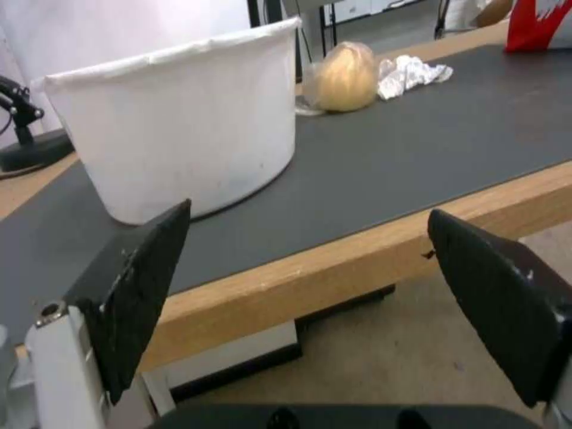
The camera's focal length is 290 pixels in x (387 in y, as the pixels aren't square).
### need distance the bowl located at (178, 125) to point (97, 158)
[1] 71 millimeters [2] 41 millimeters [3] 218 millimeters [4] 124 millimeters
1

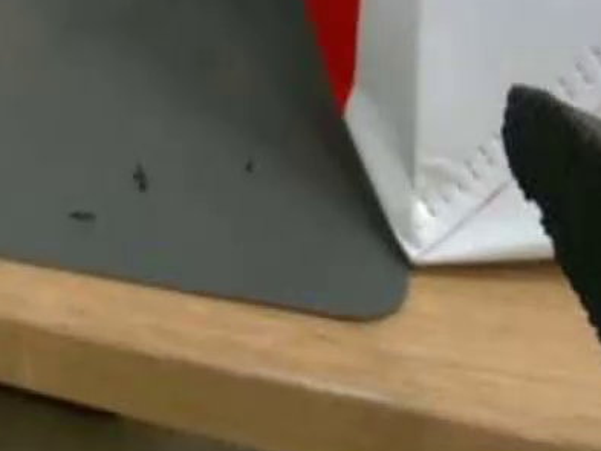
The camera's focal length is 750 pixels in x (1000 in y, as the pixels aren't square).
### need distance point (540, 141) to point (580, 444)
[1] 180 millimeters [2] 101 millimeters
2

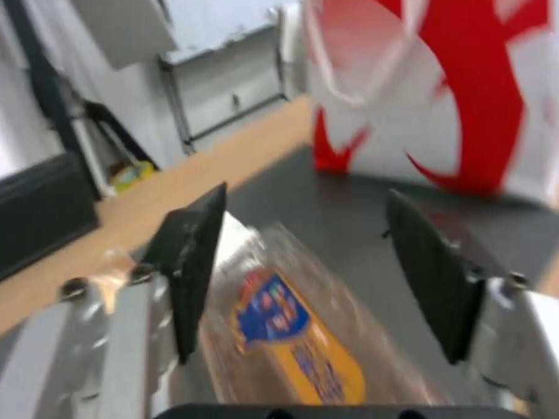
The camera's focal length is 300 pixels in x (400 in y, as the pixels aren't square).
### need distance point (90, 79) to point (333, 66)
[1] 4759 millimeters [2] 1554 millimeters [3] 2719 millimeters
3

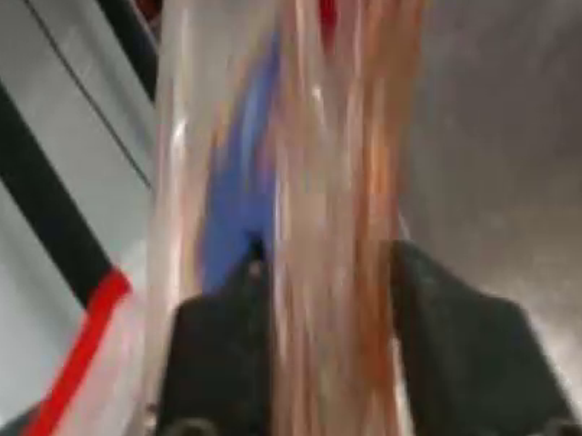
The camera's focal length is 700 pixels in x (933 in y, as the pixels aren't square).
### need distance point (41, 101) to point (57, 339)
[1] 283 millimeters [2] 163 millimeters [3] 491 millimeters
1

